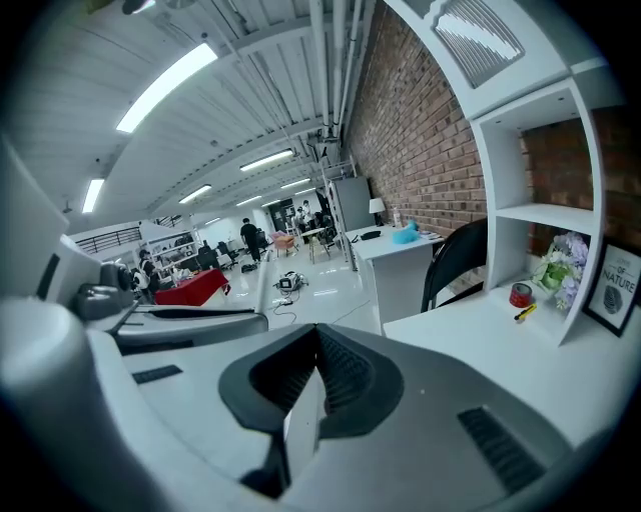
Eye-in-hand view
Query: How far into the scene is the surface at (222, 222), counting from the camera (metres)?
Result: About 4.175 metres from the camera.
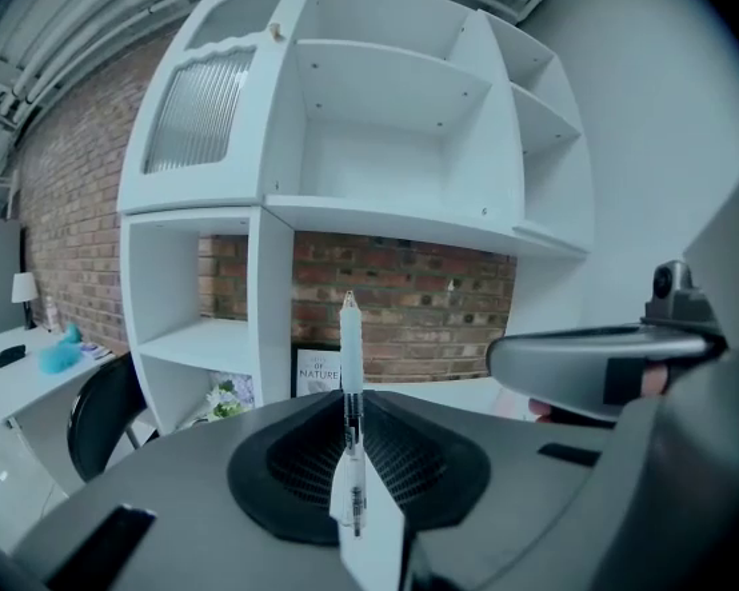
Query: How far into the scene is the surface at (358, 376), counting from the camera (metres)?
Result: About 0.112 metres from the camera.
